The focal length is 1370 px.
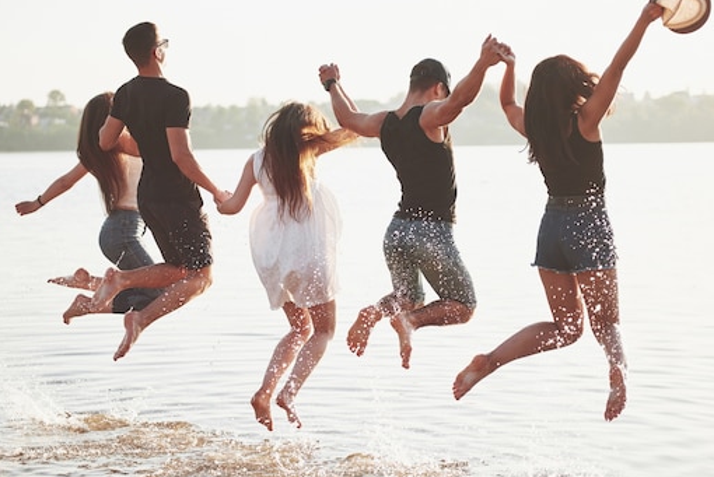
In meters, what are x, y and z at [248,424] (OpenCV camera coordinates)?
(-0.87, 1.50, 11.04)

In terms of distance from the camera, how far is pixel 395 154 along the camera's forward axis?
9051mm

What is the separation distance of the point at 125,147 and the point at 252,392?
3186mm

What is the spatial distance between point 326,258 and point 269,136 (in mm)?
903

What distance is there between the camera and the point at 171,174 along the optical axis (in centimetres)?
957

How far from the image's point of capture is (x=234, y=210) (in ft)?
30.2

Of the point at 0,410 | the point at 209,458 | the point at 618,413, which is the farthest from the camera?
the point at 0,410

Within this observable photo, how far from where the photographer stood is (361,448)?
10123mm

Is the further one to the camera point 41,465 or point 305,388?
point 305,388

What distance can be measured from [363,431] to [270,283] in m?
1.94

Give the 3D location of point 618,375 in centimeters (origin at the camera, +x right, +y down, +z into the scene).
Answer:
(160, 84, 836)

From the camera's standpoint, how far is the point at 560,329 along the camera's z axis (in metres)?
8.62

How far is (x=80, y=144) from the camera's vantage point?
33.8 ft

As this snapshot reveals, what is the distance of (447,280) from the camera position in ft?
29.8

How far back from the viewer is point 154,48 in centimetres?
945

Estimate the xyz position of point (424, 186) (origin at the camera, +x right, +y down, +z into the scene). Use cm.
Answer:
(44, -34, 897)

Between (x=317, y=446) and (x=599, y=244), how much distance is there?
9.88ft

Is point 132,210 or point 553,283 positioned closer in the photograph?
point 553,283

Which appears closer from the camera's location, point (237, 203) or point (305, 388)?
point (237, 203)

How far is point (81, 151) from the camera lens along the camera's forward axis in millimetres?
10236

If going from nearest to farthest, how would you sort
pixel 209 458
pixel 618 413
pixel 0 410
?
1. pixel 618 413
2. pixel 209 458
3. pixel 0 410

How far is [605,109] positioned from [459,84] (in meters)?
0.90

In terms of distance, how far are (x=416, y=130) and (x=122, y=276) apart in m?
2.51
